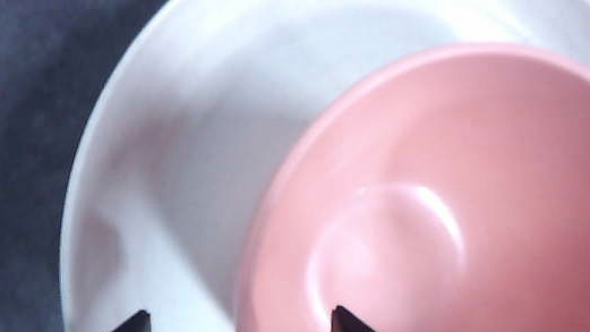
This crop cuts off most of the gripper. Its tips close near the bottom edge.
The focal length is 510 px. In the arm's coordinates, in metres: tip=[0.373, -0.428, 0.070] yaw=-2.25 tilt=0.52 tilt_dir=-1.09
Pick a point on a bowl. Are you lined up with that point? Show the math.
Bowl: pixel (432, 210)
Going straight down, the gripper lands at: (247, 323)
Offset right in the picture ≈ 0.069 m
Offset up in the picture ≈ 0.031 m
Picture right, in the arm's axes = (cos(yaw), sin(yaw)) = (cos(-2.25), sin(-2.25)) = (-0.628, -0.778)
Picture up, in the arm's axes = (-sin(yaw), cos(yaw)) = (0.778, -0.628)
Move = offset right × picture right + offset up × picture up = 0.069 × (-0.628, -0.778) + 0.031 × (0.778, -0.628) = (-0.019, -0.073) m
Goal = tip + move = (0.373, -0.428) + (-0.019, -0.073) = (0.354, -0.501) m
Length of the move = √((-0.019)² + (-0.073)²) = 0.075 m
Lined up (within 0.02 m)? 0.075 ≥ 0.02, so no
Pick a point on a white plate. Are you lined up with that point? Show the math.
White plate: pixel (306, 9)
Going straight down, the gripper lands at: (247, 323)
Offset right in the picture ≈ 0.024 m
Offset up in the picture ≈ 0.091 m
Picture right, in the arm's axes = (cos(yaw), sin(yaw)) = (cos(-2.25), sin(-2.25)) = (-0.628, -0.778)
Picture up, in the arm's axes = (-sin(yaw), cos(yaw)) = (0.778, -0.628)
Move = offset right × picture right + offset up × picture up = 0.024 × (-0.628, -0.778) + 0.091 × (0.778, -0.628) = (0.056, -0.076) m
Goal = tip + move = (0.373, -0.428) + (0.056, -0.076) = (0.429, -0.504) m
Length of the move = √(0.056² + (-0.076)²) = 0.094 m
Lined up (within 0.02 m)? 0.094 ≥ 0.02, so no
